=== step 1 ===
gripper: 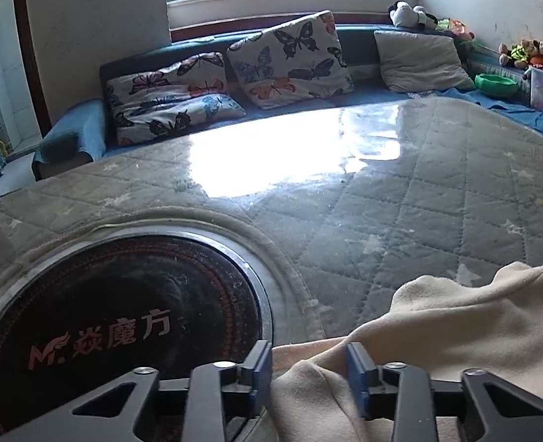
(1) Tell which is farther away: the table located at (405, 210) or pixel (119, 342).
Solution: the table located at (405, 210)
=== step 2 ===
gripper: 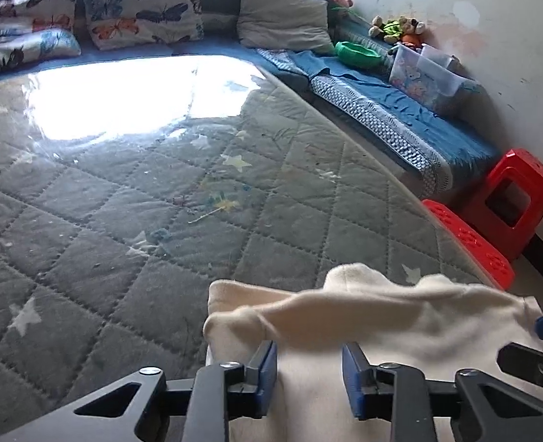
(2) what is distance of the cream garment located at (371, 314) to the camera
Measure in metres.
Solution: roughly 0.179 m
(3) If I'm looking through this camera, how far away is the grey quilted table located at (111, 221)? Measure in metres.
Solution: roughly 0.230 m
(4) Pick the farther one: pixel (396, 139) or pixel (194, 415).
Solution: pixel (396, 139)
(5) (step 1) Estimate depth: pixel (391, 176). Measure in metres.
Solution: roughly 0.340 m
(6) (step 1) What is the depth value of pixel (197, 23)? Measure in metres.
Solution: roughly 2.069 m
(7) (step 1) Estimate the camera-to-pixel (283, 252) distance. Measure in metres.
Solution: roughly 0.259 m
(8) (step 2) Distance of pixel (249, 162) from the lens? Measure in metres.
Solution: roughly 0.319 m
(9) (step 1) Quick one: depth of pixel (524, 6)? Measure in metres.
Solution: roughly 1.548 m
